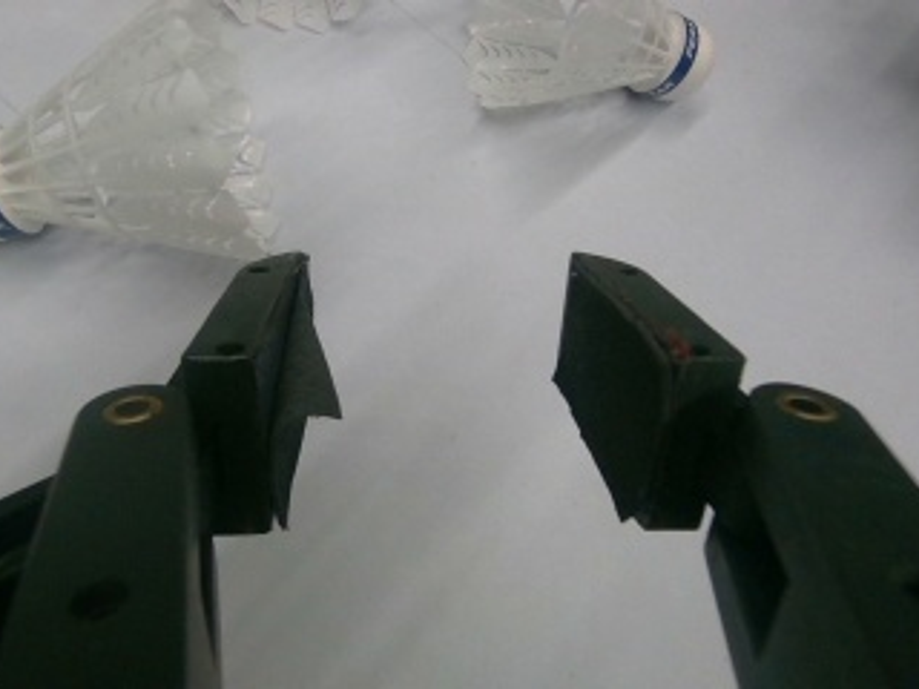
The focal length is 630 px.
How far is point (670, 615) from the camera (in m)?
0.156
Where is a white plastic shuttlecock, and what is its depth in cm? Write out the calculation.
Pixel: (547, 53)
Opposite edges: (466, 54), (713, 54)
Apparent size = 713 - 466 = 247 px
Physical size ≈ 8.1 cm
Distance from the camera = focal length * physical size / apparent size = 630 * 8.1 / 247 = 20.7 cm
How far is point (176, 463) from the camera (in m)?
0.067
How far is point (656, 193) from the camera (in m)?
0.207
